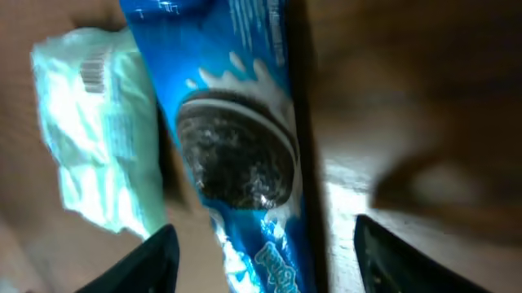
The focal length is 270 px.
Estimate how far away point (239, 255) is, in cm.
9.8
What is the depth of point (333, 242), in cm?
11.3
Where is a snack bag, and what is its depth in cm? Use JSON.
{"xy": [95, 90], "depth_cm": 13.0}
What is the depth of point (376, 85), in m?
0.09
